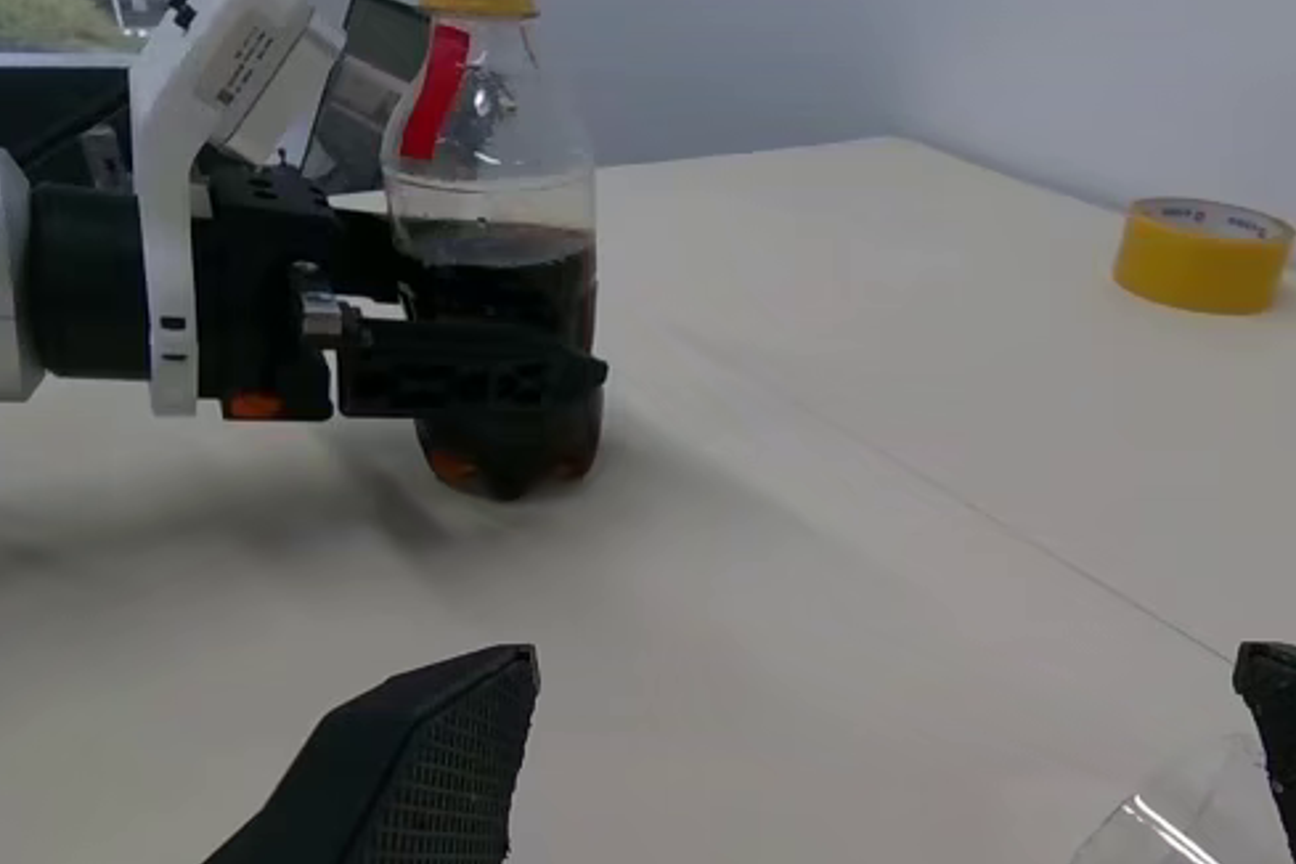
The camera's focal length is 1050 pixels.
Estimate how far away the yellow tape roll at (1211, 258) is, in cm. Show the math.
Real span ≈ 8.2 cm
Opposite edges: (1125, 238), (1280, 274)
Span in pixels = √((1280 - 1125)² + (274 - 238)²) = 159 px
Distance from the camera = focal length · real span / span in pixels = 1050 · 8.2 / 159 = 54.2 cm
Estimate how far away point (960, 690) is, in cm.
25.9
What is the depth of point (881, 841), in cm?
21.3
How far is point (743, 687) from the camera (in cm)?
25.3
